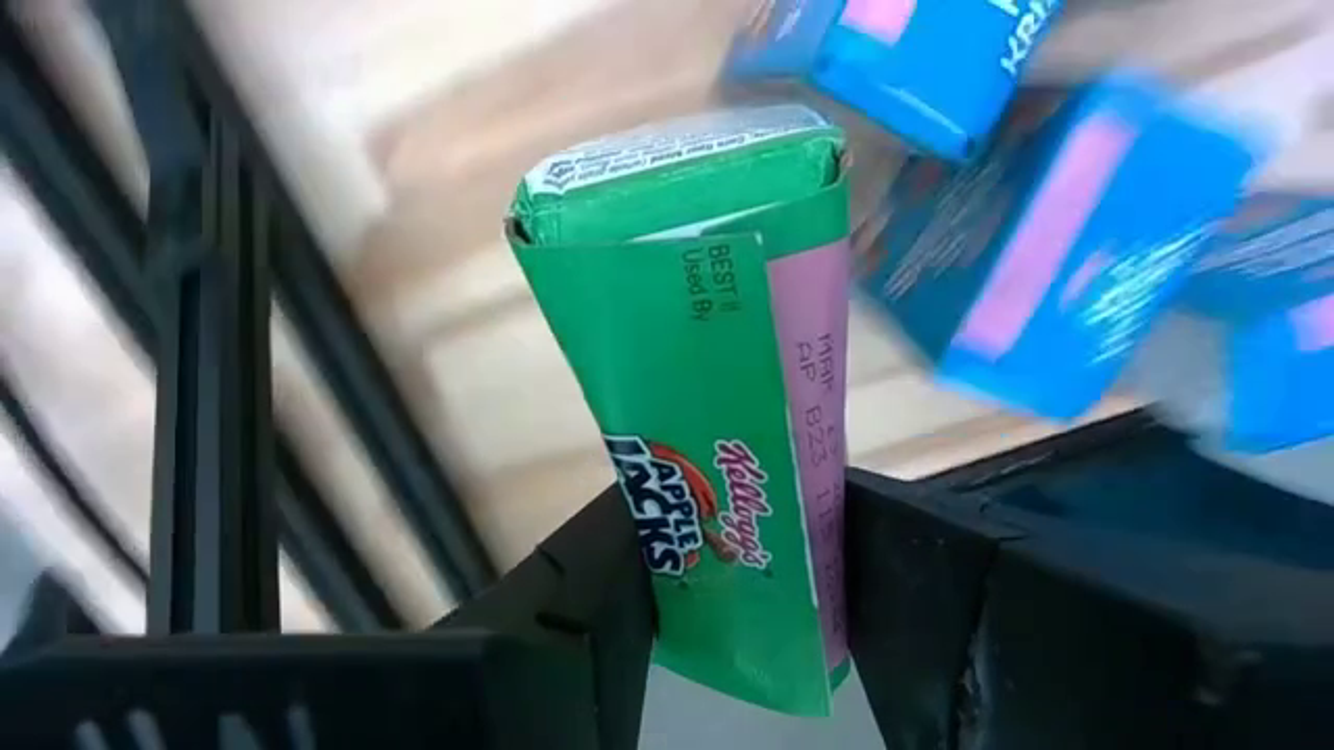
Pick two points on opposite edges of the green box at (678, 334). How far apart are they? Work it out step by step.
Physical size ≈ 7.7 cm
Endpoints: (678, 119), (678, 673)
Apparent size = 673 - 119 = 554 px
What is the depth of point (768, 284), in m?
0.071
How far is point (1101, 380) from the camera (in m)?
0.161
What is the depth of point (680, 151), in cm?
7.6
